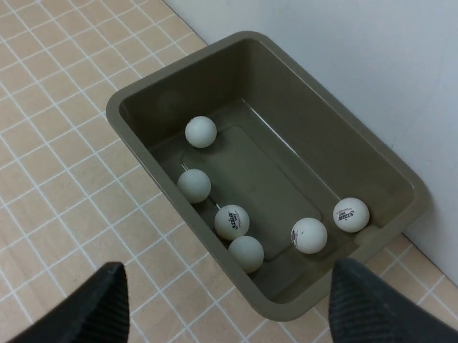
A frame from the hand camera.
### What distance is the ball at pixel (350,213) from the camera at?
49.0 centimetres

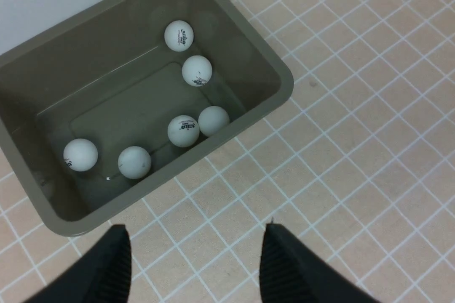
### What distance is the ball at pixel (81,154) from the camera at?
44.8 centimetres

